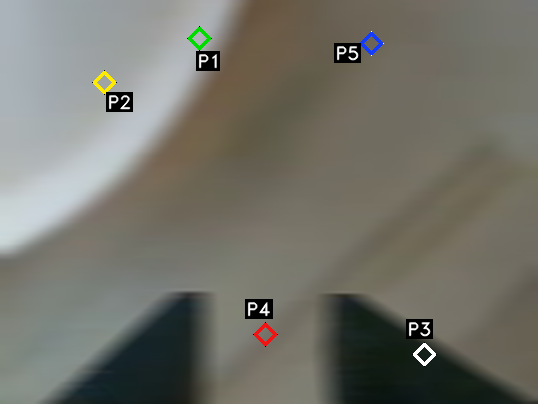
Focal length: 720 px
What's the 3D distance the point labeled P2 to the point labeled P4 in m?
0.07
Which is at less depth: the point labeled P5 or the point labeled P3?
point labeled P3
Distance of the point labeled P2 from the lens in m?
0.16
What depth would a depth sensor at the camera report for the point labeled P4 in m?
0.17
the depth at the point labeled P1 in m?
0.16
